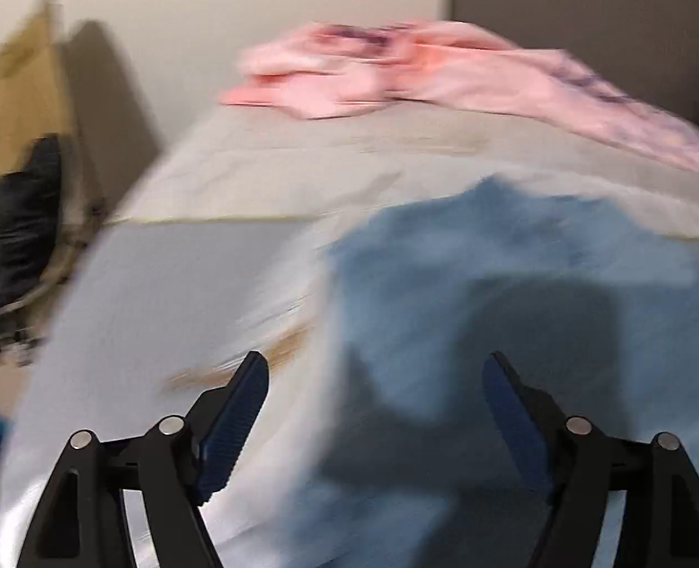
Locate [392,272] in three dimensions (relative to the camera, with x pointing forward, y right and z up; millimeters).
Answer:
(235, 30, 8)

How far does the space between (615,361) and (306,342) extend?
0.212m

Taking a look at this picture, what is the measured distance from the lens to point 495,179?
27.9 centimetres

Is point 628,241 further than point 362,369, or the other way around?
point 628,241

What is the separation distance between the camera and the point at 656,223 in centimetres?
26.2

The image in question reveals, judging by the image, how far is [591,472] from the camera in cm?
5.0

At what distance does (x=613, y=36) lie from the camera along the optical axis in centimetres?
43.4

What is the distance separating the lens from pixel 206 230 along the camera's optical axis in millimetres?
305

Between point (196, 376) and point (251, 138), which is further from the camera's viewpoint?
point (251, 138)

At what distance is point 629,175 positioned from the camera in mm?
315

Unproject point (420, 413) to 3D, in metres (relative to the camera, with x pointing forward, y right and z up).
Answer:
(0.175, 0.038, -0.071)

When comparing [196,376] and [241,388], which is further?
[196,376]

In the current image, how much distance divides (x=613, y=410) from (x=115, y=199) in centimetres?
136.5

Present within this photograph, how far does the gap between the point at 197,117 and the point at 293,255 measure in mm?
721

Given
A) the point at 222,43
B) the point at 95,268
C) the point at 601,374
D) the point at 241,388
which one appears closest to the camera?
the point at 241,388

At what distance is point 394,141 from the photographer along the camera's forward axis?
376mm

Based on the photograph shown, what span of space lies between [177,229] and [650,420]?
1.397 feet

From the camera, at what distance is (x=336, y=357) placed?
214mm

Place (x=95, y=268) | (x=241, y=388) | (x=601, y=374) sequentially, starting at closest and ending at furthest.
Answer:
(x=241, y=388)
(x=601, y=374)
(x=95, y=268)

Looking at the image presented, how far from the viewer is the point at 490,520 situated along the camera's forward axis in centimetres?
13.3

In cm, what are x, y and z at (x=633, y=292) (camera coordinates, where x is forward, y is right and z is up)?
(20.3, 22.4, -0.9)

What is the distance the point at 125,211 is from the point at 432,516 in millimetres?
423

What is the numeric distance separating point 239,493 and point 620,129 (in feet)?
2.015
